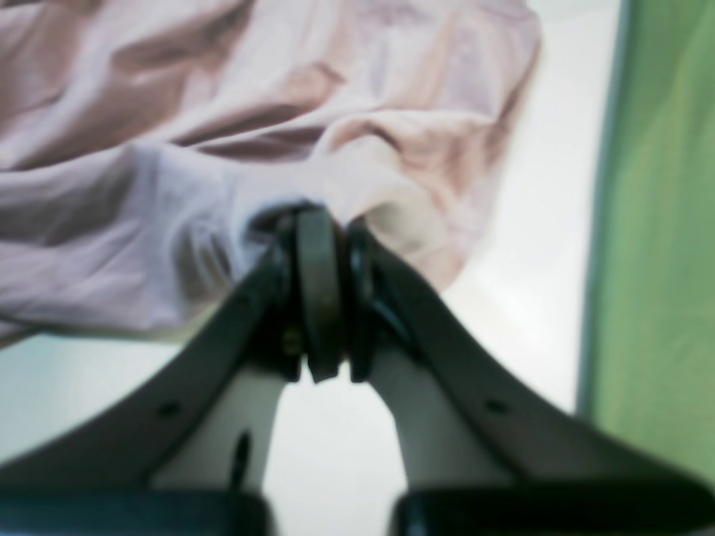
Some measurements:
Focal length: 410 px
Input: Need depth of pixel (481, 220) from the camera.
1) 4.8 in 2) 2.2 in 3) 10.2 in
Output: 3) 10.2 in
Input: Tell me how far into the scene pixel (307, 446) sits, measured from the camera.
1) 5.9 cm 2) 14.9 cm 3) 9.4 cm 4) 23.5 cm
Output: 4) 23.5 cm
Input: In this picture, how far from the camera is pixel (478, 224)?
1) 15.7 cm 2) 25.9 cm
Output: 2) 25.9 cm
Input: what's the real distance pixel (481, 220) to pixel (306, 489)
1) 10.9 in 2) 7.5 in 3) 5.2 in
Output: 2) 7.5 in
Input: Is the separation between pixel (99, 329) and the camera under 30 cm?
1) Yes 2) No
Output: 1) Yes
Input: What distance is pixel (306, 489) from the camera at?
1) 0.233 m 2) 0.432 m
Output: 1) 0.233 m
